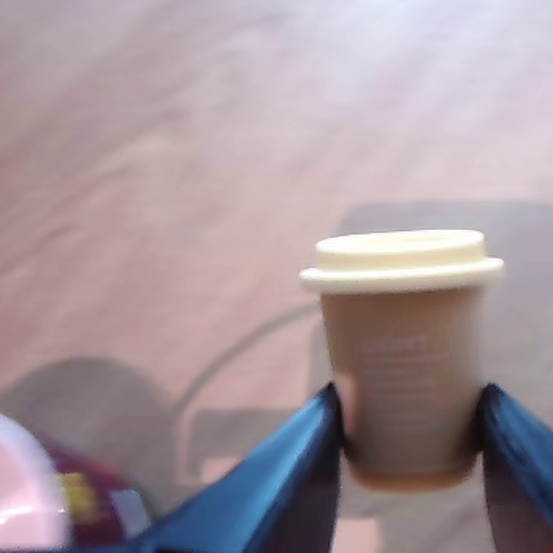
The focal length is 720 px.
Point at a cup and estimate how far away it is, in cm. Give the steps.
Pixel: (400, 292)
Edge pixels: (402, 232), (402, 490)
Size in pixels = 490 - 232 = 258 px
True size ≈ 4.3 cm
Depth = focal length × true size / size in pixels = 720 × 4.3 / 258 = 12.0 cm
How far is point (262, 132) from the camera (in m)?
0.303
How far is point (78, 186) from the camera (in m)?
0.302
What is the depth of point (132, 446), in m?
0.257
